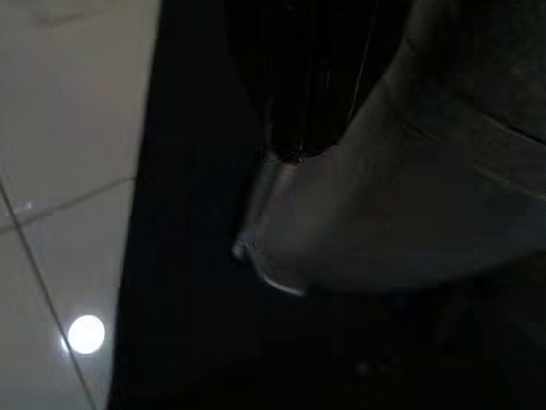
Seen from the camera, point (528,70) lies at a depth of 8.4 centimeters.
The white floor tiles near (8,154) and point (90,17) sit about 22.0 centimeters from each other.
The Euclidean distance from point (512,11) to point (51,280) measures 57.7 centimeters.
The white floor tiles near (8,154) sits 56.2 centimeters from the camera.
